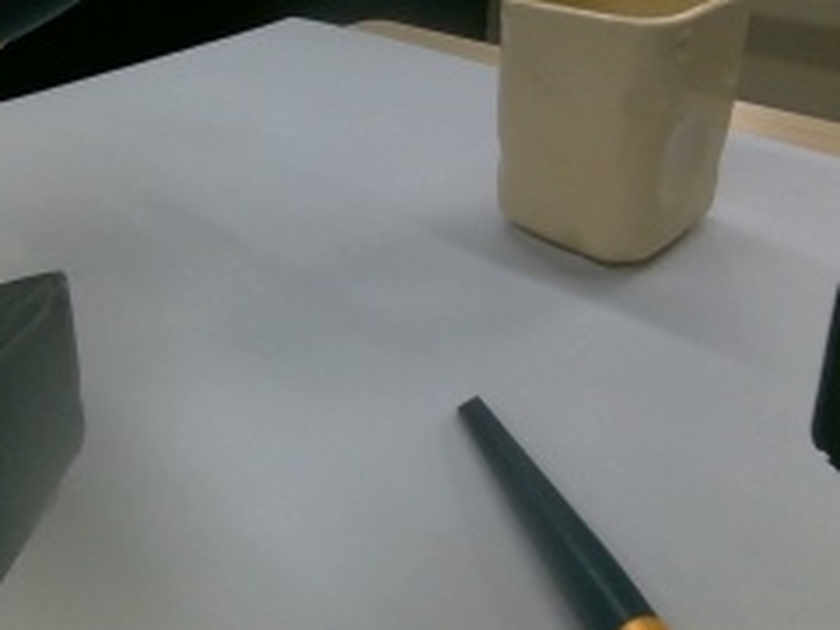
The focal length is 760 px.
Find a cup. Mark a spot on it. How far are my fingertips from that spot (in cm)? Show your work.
Where the fingertips would meet: at (436, 291), depth ~ 11.2 cm
Cup: at (628, 106), depth ~ 28.6 cm
Forward = object depth - fingertip depth = 28.6 - 11.2 = 17.4 cm
Right of the fingertips ~ 8.6 cm
Down from the fingertips ~ -5.9 cm
Total distance = sqrt(forward**2 + right**2 + down**2) = sqrt(17.4**2 + 8.6**2 + (-5.9)**2) = 20.3 cm
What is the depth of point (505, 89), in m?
0.328
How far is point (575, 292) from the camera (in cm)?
31.8
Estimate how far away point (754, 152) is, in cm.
41.7
